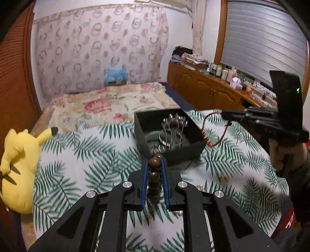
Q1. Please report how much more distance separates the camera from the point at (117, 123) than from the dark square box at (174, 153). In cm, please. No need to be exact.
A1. ~56 cm.

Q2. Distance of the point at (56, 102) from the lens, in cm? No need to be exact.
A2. ~89 cm.

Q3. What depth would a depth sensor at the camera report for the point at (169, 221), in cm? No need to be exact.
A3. ~15 cm.

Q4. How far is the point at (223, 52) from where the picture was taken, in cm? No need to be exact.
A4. ~136 cm.

